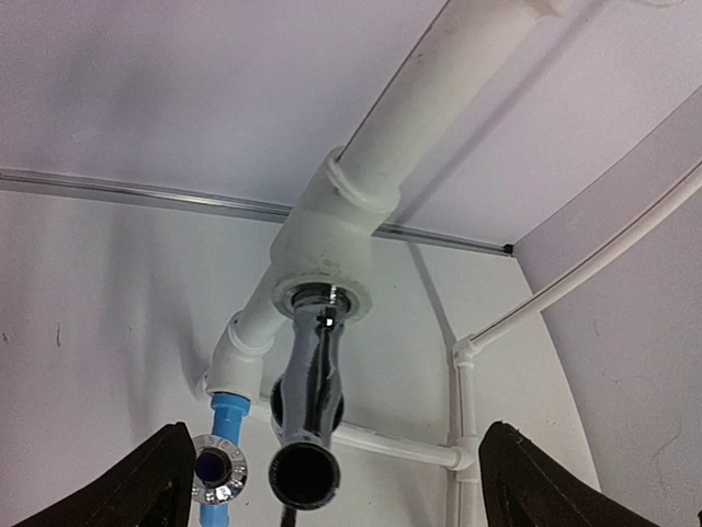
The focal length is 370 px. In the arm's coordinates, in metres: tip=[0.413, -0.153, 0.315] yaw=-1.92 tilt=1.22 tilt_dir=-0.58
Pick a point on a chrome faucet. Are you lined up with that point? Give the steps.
Chrome faucet: at (313, 384)
Where the gripper would land, going straight down: (328, 450)
Gap right in the image ≈ -0.004 m
Gap up in the image ≈ 0.021 m
Image right, in the arm's axes = (cos(yaw), sin(yaw)) = (cos(-1.92), sin(-1.92)) = (-0.342, -0.940)
Image up, in the arm's axes = (-sin(yaw), cos(yaw)) = (0.940, -0.342)
Move = gap right × image right + gap up × image up = -0.004 × (-0.342, -0.940) + 0.021 × (0.940, -0.342) = (0.021, -0.003) m
Target = tip + move = (0.413, -0.153) + (0.021, -0.003) = (0.434, -0.156) m
Distance to move = √(0.021² + (-0.003)²) = 0.021 m
Lined up (within 0.02 m)? 0.021 ≥ 0.02, so no
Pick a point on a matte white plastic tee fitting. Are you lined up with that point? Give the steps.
Matte white plastic tee fitting: at (324, 235)
Where the gripper would land, going straight down: (328, 450)
Gap right in the image ≈ -0.010 m
Gap up in the image ≈ 0.071 m
Image right, in the arm's axes = (cos(yaw), sin(yaw)) = (cos(-1.92), sin(-1.92)) = (-0.342, -0.940)
Image up, in the arm's axes = (-sin(yaw), cos(yaw)) = (0.940, -0.342)
Move = gap right × image right + gap up × image up = -0.010 × (-0.342, -0.940) + 0.071 × (0.940, -0.342) = (0.070, -0.015) m
Target = tip + move = (0.413, -0.153) + (0.070, -0.015) = (0.483, -0.168) m
Distance to move = √(0.070² + (-0.015)²) = 0.072 m
Lined up (within 0.02 m)? 0.072 ≥ 0.02, so no
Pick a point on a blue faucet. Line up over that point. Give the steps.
Blue faucet: at (228, 417)
Where the gripper would land, going straight down: (328, 450)
Gap right in the image ≈ 0.007 m, ignoring height (the point only appears left of the landing spot because of the viewpoint)
Gap up in the image ≈ 0.043 m
Image right, in the arm's axes = (cos(yaw), sin(yaw)) = (cos(-1.92), sin(-1.92)) = (-0.342, -0.940)
Image up, in the arm's axes = (-sin(yaw), cos(yaw)) = (0.940, -0.342)
Move = gap right × image right + gap up × image up = 0.007 × (-0.342, -0.940) + 0.043 × (0.940, -0.342) = (0.038, -0.021) m
Target = tip + move = (0.413, -0.153) + (0.038, -0.021) = (0.451, -0.174) m
Distance to move = √(0.038² + (-0.021)²) = 0.043 m
Lined up before moving (within 0.02 m)? 0.043 ≥ 0.02, so no
